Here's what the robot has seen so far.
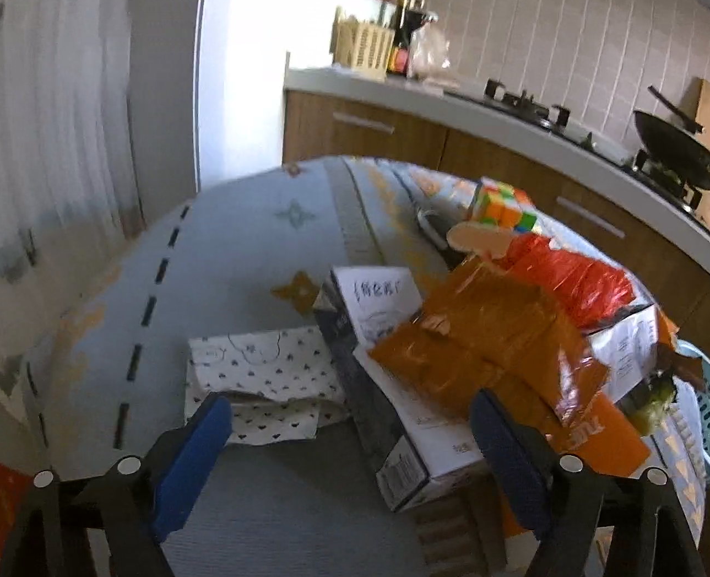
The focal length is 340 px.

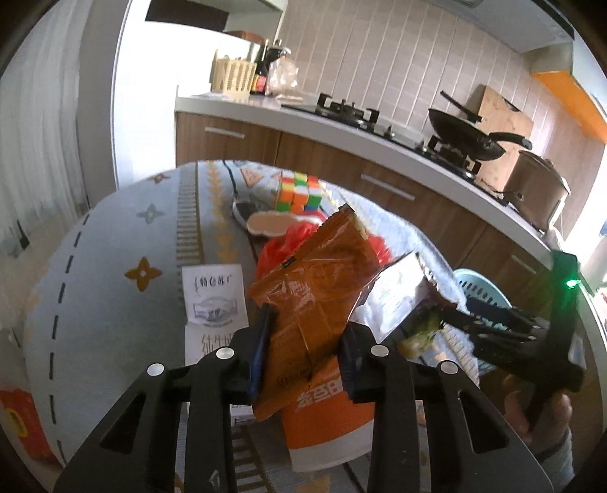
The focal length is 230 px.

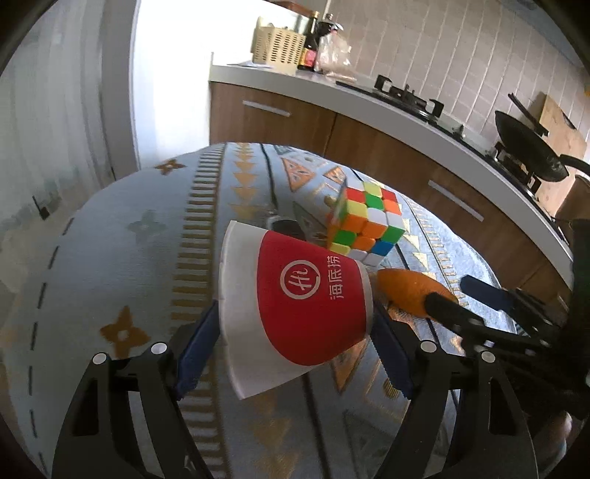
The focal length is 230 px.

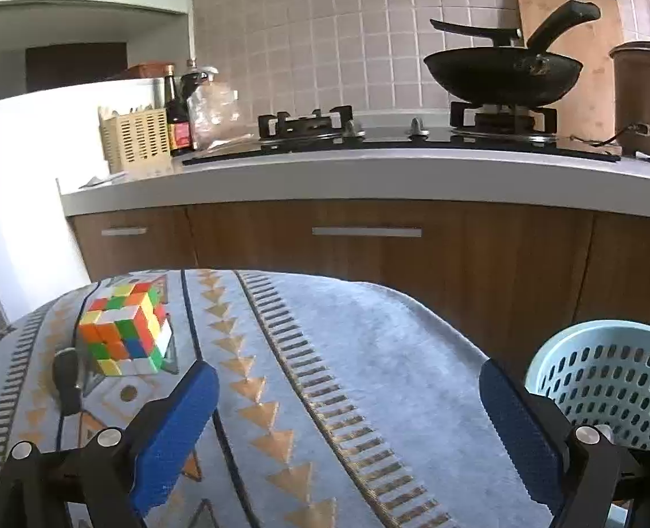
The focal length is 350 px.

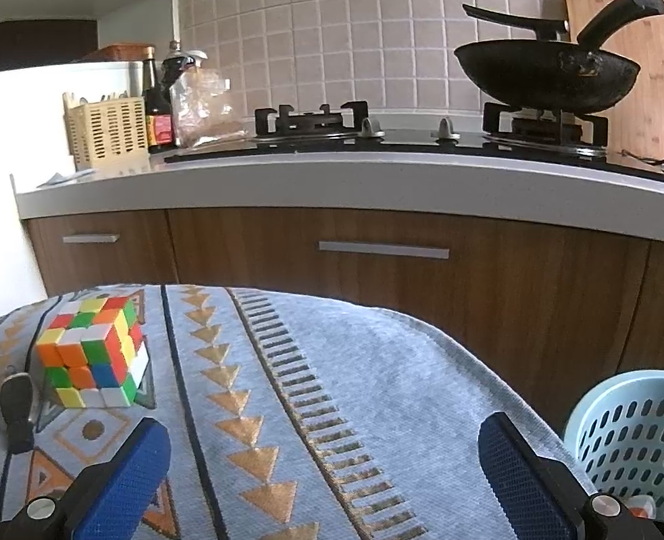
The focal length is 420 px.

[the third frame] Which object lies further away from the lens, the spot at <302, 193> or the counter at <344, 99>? Of the spot at <302, 193> and the counter at <344, 99>, the one farther from the camera is the counter at <344, 99>.
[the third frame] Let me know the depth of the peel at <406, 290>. The photo places the peel at <406, 290> at a depth of 0.172 metres.
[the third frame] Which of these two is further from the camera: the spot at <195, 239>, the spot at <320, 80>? Given the spot at <195, 239> and the spot at <320, 80>, the farther one from the lens is the spot at <320, 80>.
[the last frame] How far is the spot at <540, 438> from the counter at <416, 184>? In the real scene, the spot at <540, 438> and the counter at <416, 184> are separated by 0.270 metres, point to point.
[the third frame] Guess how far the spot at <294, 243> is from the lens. The camera's distance to the spot at <294, 243> comes out to 0.118 metres.
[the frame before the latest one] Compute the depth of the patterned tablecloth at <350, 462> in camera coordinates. The z-distance from the camera to the patterned tablecloth at <350, 462> is 0.175 metres.
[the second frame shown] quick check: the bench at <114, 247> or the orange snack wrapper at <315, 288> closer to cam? Looking at the bench at <114, 247> and the orange snack wrapper at <315, 288>, what sits nearer the lens is the orange snack wrapper.
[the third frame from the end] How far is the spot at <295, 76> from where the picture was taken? The distance from the camera to the spot at <295, 76> is 0.398 metres.
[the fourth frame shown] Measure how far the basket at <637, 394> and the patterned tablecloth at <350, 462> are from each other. The 3D distance between the basket at <637, 394> and the patterned tablecloth at <350, 462> comes to 0.404 metres.
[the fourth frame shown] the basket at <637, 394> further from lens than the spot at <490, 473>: Yes.
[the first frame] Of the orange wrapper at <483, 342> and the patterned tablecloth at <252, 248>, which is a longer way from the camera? Between the orange wrapper at <483, 342> and the patterned tablecloth at <252, 248>, the greater distance from the camera belongs to the patterned tablecloth.
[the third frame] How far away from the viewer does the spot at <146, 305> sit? The camera is separated from the spot at <146, 305> by 0.134 metres.
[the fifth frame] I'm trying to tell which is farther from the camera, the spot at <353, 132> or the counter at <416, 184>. For the spot at <353, 132> versus the counter at <416, 184>, the deeper object is the spot at <353, 132>.
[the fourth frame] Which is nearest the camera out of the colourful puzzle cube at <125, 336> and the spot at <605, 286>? The nearer to the camera, of the colourful puzzle cube at <125, 336> and the spot at <605, 286>, is the colourful puzzle cube at <125, 336>.
